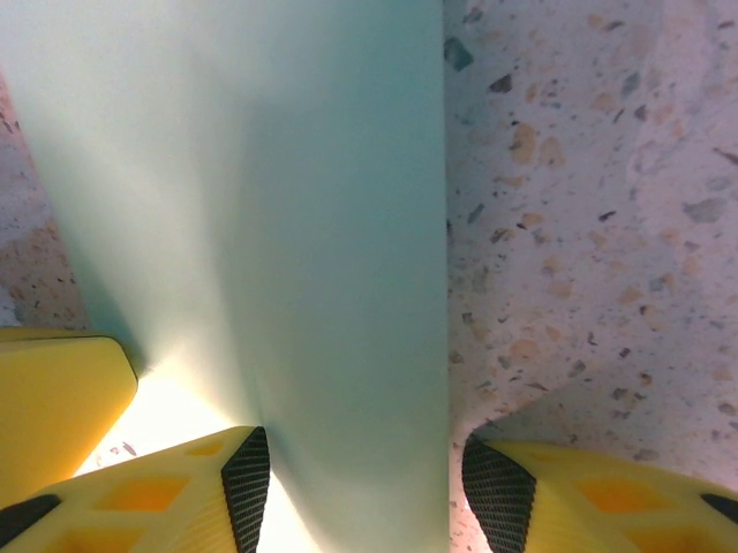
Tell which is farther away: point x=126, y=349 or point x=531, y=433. Point x=126, y=349
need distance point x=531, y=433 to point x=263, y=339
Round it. Around 5 centimeters
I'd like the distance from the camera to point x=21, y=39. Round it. Around 8 centimeters
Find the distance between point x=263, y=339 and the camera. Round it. Around 9 centimeters
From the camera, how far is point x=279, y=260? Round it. Around 8 centimeters
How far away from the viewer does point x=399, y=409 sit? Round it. Around 9 centimeters
